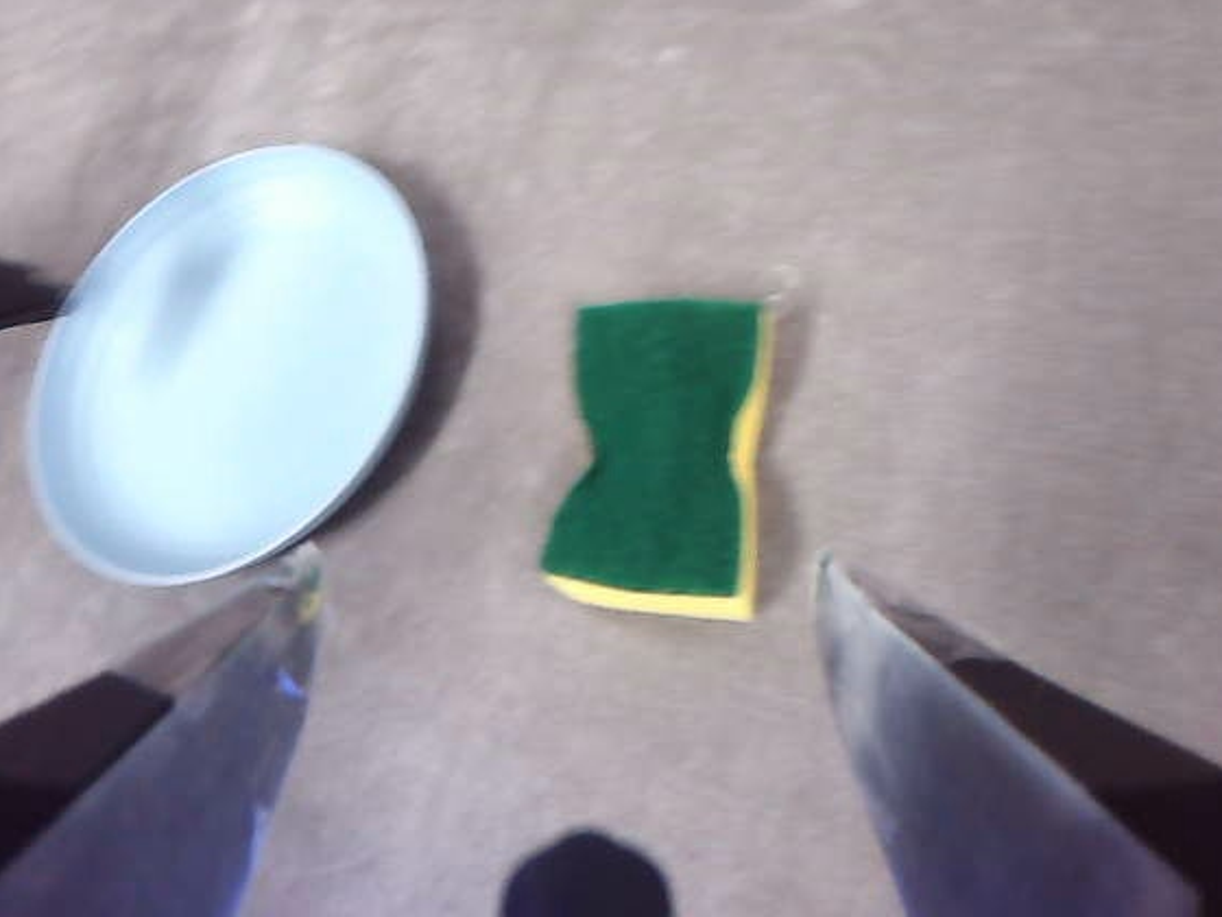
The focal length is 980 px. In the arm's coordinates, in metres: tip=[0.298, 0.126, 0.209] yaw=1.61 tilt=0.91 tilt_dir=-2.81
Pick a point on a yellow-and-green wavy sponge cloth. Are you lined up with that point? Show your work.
Yellow-and-green wavy sponge cloth: at (662, 453)
Where the gripper would land if lowered straight down: (787, 769)
Gap right in the image ≈ -0.024 m
Gap up in the image ≈ 0.091 m
Image right, in the arm's axes = (cos(yaw), sin(yaw)) = (cos(1.61), sin(1.61)) = (-0.039, 0.999)
Image up, in the arm's axes = (-sin(yaw), cos(yaw)) = (-0.999, -0.039)
Move = gap right × image right + gap up × image up = -0.024 × (-0.039, 0.999) + 0.091 × (-0.999, -0.039) = (-0.090, -0.028) m
Target = tip + move = (0.298, 0.126) + (-0.090, -0.028) = (0.208, 0.098) m
Distance to move = √((-0.090)² + (-0.028)²) = 0.094 m
Lined up (within 0.02 m)? 0.094 ≥ 0.02, so no
